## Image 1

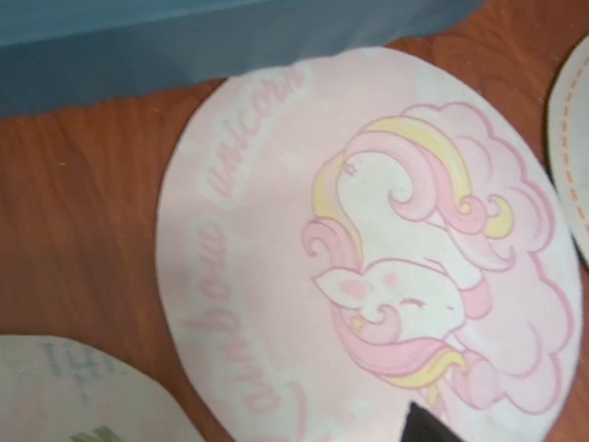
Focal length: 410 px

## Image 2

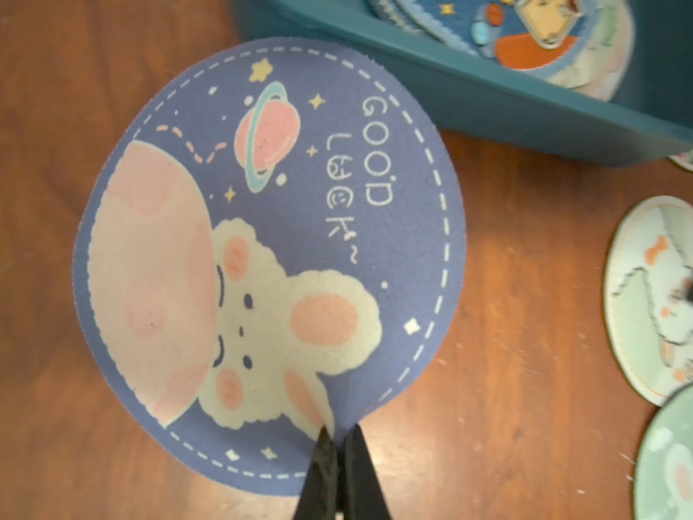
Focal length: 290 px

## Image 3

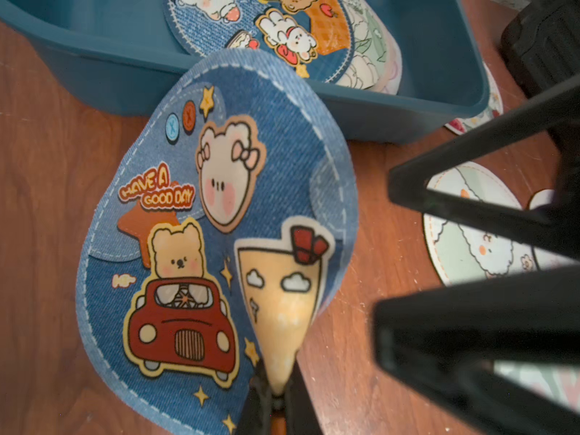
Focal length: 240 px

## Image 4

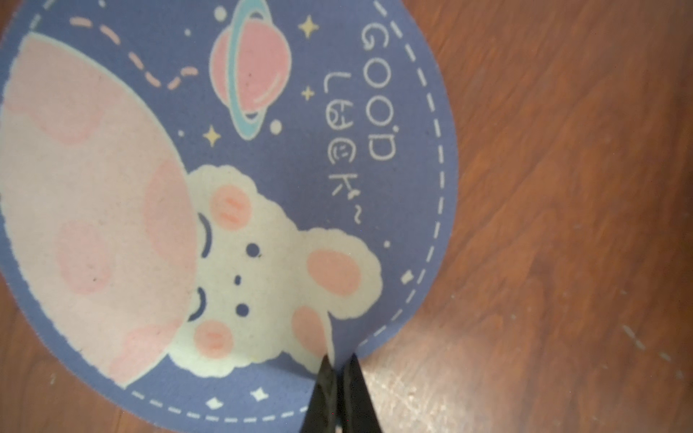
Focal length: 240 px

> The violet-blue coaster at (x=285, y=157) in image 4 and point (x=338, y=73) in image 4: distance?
around 1.3 inches
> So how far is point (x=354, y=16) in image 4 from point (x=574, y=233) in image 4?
around 4.2 inches
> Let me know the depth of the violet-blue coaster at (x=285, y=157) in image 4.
around 3.4 inches
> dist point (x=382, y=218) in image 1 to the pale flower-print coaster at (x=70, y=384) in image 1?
around 5.5 inches
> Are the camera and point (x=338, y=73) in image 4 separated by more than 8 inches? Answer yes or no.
no
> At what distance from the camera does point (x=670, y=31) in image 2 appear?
around 9.4 inches
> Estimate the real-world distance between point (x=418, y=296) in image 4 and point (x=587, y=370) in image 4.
around 2.9 inches
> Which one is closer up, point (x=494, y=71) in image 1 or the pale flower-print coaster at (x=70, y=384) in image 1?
the pale flower-print coaster at (x=70, y=384) in image 1
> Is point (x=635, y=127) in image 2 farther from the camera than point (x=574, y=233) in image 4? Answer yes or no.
yes
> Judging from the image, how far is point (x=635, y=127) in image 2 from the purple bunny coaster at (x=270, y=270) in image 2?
around 8.2 inches
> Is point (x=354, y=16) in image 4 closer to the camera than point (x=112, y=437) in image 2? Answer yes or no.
yes
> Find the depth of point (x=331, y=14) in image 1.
around 5.8 inches
